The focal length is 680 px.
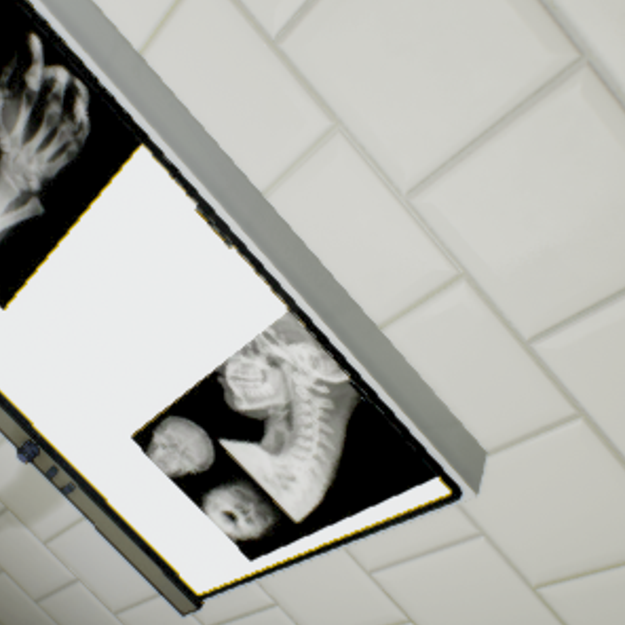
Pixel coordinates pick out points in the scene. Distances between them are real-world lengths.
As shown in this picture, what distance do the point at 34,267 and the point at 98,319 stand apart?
128 millimetres

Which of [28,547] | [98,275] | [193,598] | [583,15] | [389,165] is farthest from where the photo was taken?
[28,547]

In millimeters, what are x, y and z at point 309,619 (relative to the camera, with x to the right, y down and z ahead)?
(-13, 626, 1349)

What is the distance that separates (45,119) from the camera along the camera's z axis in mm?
885

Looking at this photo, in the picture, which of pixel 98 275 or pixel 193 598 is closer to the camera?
pixel 98 275

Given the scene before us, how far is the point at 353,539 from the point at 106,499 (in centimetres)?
50

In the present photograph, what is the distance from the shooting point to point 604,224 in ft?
2.70

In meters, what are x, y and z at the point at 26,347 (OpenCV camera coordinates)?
(-0.49, 0.06, 1.11)

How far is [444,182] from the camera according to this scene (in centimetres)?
86

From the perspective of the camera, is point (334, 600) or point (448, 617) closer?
point (448, 617)

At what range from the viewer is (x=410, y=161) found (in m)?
0.86

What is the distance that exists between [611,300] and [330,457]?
0.42 meters

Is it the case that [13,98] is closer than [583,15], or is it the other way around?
[583,15]

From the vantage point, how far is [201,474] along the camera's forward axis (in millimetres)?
1106

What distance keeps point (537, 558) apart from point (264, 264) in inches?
25.1

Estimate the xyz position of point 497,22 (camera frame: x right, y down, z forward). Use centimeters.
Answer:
(19, -31, 76)

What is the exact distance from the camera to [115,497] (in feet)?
4.00

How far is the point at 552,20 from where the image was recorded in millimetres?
746

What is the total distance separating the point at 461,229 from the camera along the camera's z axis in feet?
2.88

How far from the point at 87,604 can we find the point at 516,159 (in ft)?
4.82

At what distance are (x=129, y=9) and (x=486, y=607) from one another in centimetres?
108

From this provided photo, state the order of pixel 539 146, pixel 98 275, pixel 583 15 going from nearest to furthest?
pixel 583 15, pixel 539 146, pixel 98 275

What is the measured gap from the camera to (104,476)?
1201mm
